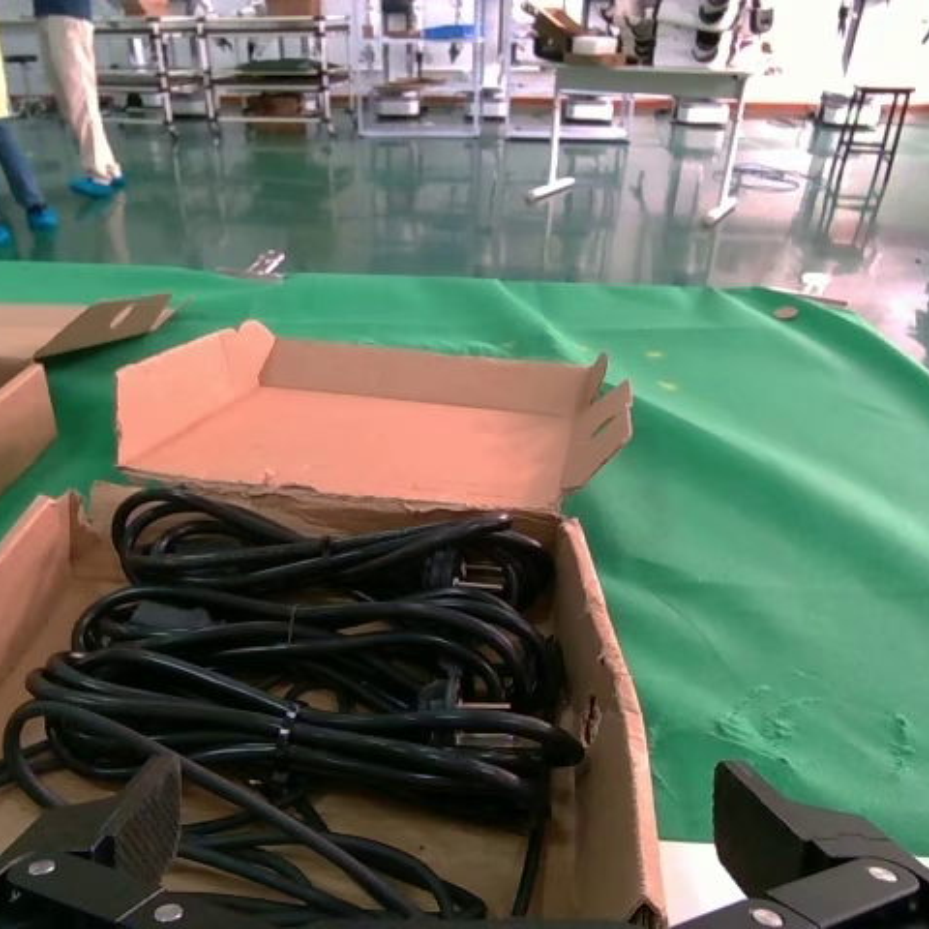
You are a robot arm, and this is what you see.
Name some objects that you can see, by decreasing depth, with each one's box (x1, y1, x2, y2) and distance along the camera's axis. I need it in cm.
- metal shelf rack: [95, 15, 348, 137], 486.5 cm
- brown cardboard box: [244, 93, 308, 135], 484.0 cm
- metal shelf rack: [350, 0, 490, 139], 466.8 cm
- black stool: [832, 85, 914, 188], 392.9 cm
- brown cardboard box: [528, 8, 625, 68], 292.7 cm
- white table: [526, 66, 751, 225], 284.7 cm

